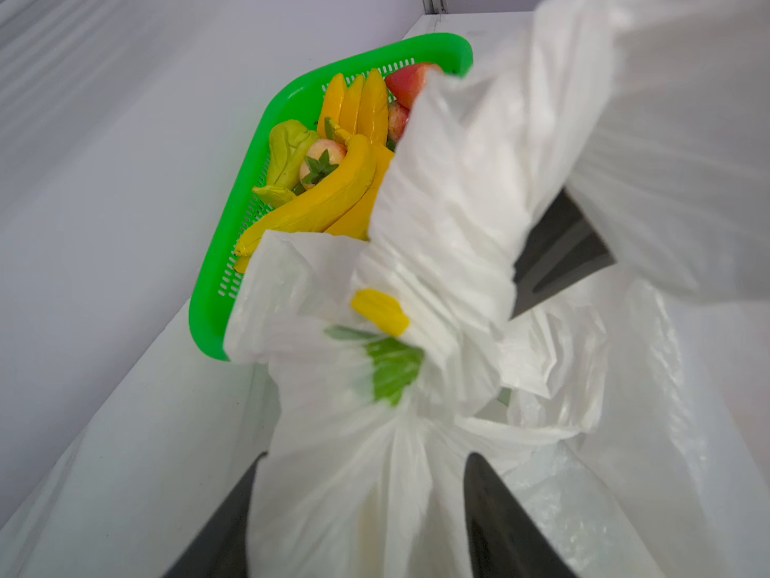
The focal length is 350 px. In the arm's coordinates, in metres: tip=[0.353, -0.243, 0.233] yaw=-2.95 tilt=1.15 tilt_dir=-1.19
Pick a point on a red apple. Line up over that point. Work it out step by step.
Red apple: pixel (408, 79)
Where the gripper would land: (481, 527)
Error right in the picture ≈ 0.005 m, ignoring height (the point only appears left of the landing spot because of the viewpoint)
Error up in the picture ≈ 0.399 m
Picture right, in the arm's axes = (cos(yaw), sin(yaw)) = (cos(-2.95), sin(-2.95)) = (-0.982, -0.190)
Picture up, in the arm's axes = (-sin(yaw), cos(yaw)) = (0.190, -0.982)
Move = error right * picture right + error up * picture up = 0.005 * (-0.982, -0.190) + 0.399 * (0.190, -0.982) = (0.071, -0.393) m
New position = tip + move = (0.353, -0.243) + (0.071, -0.393) = (0.424, -0.636) m
Length of the move = sqrt(0.071^2 + (-0.393)^2) = 0.399 m
Lined up before moving (within 0.02 m)? 0.399 >= 0.02, so no
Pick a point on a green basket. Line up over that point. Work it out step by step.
Green basket: pixel (443, 48)
Where the gripper would land: (481, 527)
Error right in the picture ≈ 0.051 m, ignoring height (the point only appears left of the landing spot because of the viewpoint)
Error up in the picture ≈ 0.421 m
Picture right, in the arm's axes = (cos(yaw), sin(yaw)) = (cos(-2.95), sin(-2.95)) = (-0.982, -0.190)
Picture up, in the arm's axes = (-sin(yaw), cos(yaw)) = (0.190, -0.982)
Move = error right * picture right + error up * picture up = 0.051 * (-0.982, -0.190) + 0.421 * (0.190, -0.982) = (0.030, -0.423) m
New position = tip + move = (0.353, -0.243) + (0.030, -0.423) = (0.383, -0.666) m
Length of the move = sqrt(0.030^2 + (-0.423)^2) = 0.424 m
Lined up before moving (within 0.02 m)? 0.424 >= 0.02, so no
